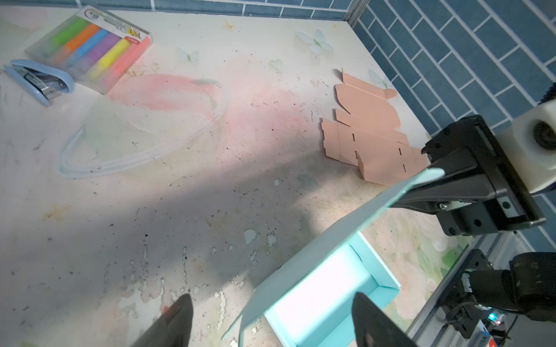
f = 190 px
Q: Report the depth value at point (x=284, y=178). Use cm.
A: 35.4
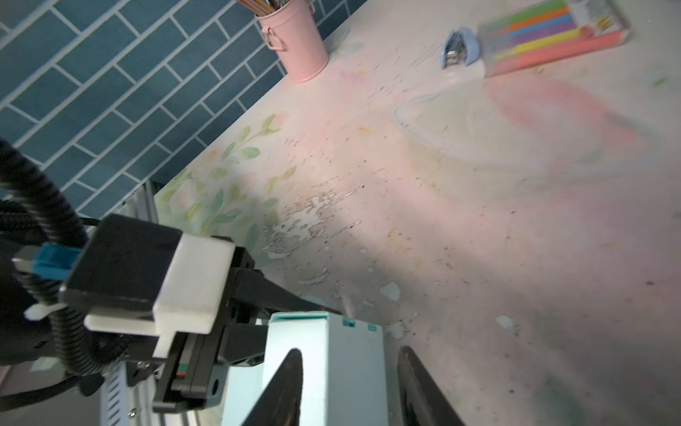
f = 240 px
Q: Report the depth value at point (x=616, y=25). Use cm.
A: 27.1
